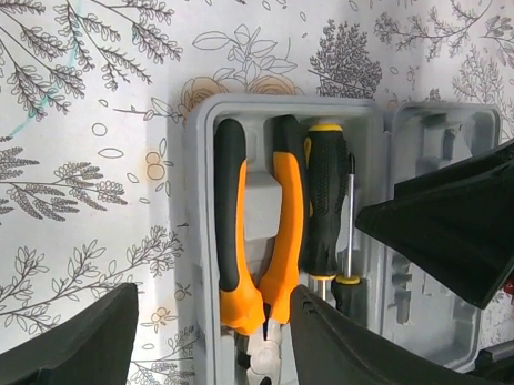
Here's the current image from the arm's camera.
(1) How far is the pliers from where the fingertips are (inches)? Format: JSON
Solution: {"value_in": 3.0}
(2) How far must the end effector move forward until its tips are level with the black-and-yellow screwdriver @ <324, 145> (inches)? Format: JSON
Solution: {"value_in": 4.0}
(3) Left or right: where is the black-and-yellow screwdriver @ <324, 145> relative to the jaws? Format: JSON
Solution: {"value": "right"}
